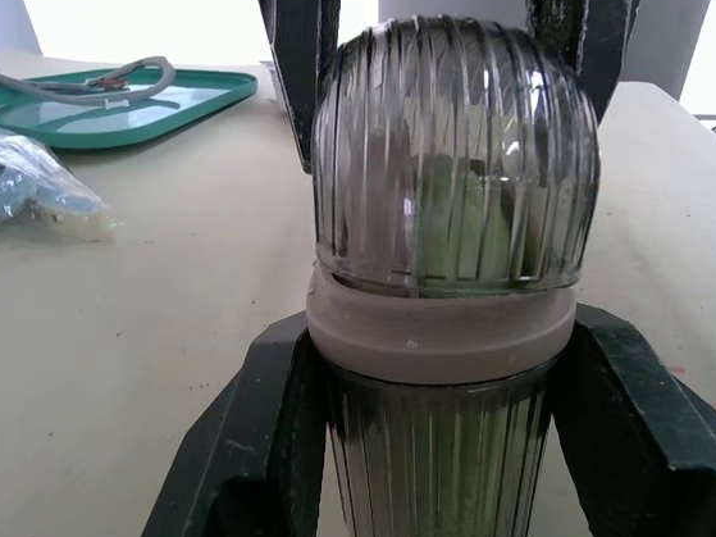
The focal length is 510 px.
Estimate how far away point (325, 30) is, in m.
0.08
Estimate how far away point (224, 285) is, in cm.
22.5
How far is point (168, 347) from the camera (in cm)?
19.0
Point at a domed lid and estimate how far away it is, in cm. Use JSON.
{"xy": [455, 171], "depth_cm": 6.1}
